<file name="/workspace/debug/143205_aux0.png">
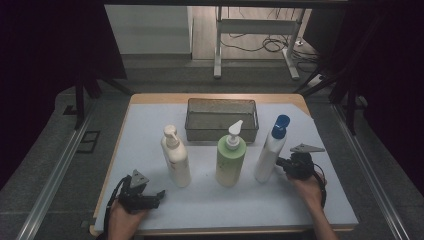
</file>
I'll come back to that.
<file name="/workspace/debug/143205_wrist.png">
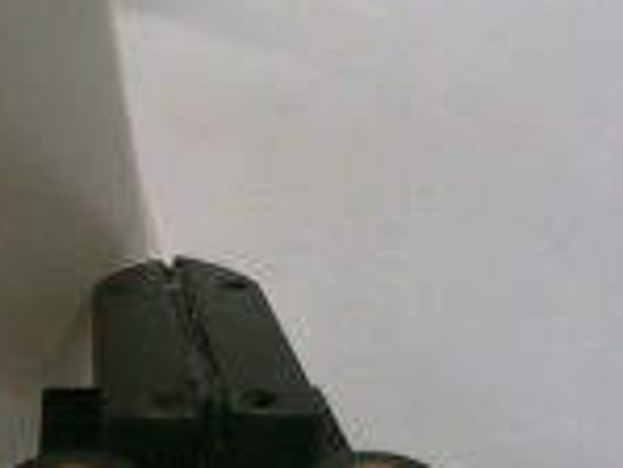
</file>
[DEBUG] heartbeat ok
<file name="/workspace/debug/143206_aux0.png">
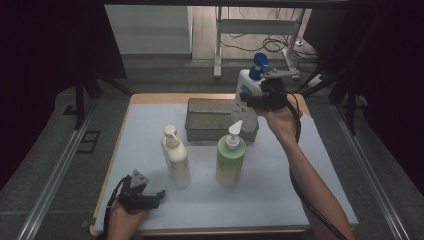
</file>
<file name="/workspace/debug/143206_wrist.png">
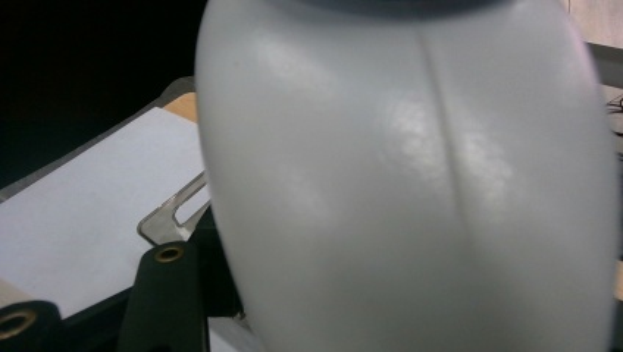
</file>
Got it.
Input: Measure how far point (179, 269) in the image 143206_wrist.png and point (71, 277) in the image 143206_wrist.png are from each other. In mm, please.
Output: That's roughly 367 millimeters.
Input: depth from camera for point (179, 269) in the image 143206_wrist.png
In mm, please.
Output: Maybe 68 millimeters.
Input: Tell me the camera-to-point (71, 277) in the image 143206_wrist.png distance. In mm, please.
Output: Depth: 340 millimeters.
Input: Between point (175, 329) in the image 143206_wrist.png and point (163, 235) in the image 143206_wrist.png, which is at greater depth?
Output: It would be point (163, 235) in the image 143206_wrist.png.
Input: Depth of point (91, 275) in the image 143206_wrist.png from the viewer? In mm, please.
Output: It's 342 millimeters away.
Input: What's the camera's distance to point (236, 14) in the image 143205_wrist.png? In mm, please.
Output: Its depth is about 176 millimeters.
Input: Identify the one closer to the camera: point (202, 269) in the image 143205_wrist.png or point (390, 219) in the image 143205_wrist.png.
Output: Point (202, 269) in the image 143205_wrist.png is nearer.
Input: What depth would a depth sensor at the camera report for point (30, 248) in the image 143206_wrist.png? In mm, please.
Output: I'd estimate 365 millimeters.
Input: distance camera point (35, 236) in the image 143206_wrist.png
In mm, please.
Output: Roughly 376 millimeters from the viewpoint.
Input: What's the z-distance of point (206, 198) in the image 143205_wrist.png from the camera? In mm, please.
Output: Depth: 152 millimeters.
